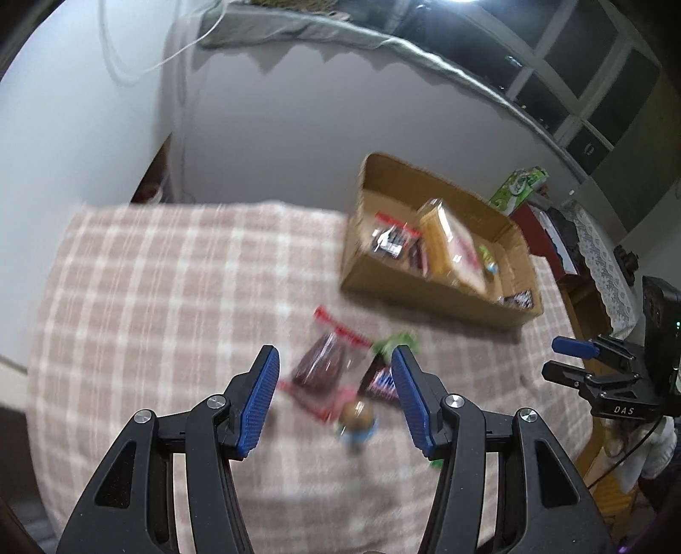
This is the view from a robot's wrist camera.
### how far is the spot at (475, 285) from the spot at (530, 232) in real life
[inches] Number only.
28.6

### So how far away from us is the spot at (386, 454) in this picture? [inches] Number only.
7.3

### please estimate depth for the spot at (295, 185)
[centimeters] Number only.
73.7

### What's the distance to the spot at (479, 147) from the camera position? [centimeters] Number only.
65.4

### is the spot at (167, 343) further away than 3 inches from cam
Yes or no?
Yes

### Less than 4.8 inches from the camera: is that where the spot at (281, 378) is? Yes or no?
No

